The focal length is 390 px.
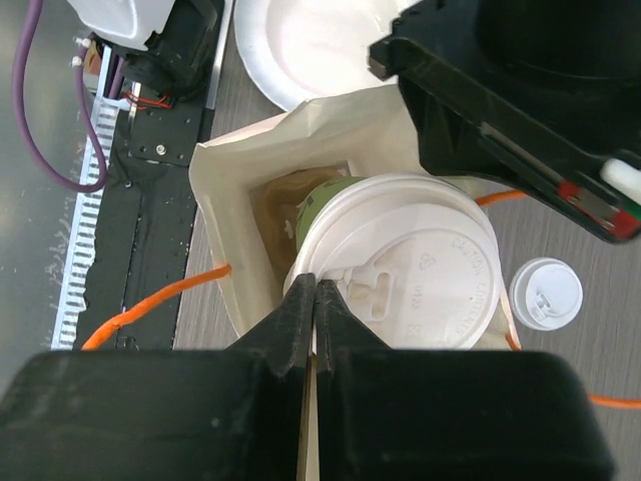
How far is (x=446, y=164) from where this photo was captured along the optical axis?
0.190 metres

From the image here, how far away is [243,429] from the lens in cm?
3.5

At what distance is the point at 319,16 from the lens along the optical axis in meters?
0.431

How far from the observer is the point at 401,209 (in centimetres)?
13.8

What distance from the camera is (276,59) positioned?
1.376 feet

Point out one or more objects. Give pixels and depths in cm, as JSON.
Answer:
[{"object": "white lid", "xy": [406, 276], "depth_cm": 14.7}]

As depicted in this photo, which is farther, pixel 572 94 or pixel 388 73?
pixel 388 73

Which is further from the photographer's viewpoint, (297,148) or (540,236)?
(540,236)

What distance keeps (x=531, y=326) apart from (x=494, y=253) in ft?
1.286

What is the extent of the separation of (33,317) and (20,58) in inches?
11.13

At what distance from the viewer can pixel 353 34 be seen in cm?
43.4

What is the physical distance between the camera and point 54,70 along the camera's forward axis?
424mm

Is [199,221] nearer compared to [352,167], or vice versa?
[352,167]

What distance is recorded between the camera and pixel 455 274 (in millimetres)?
150

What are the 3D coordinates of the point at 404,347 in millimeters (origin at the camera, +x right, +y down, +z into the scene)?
(34, 44, 160)

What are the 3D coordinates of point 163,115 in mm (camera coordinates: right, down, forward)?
(-175, -137, 430)

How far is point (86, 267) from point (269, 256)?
0.682 feet

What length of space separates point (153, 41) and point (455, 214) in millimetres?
269
